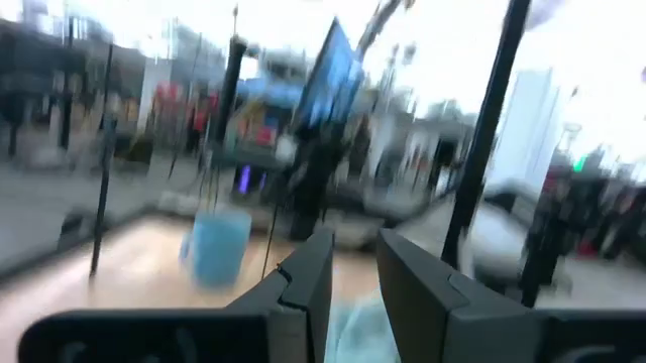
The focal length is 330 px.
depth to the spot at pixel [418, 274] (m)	0.07
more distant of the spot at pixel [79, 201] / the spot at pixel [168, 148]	spot at pixel [168, 148]
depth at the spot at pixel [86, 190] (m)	2.58
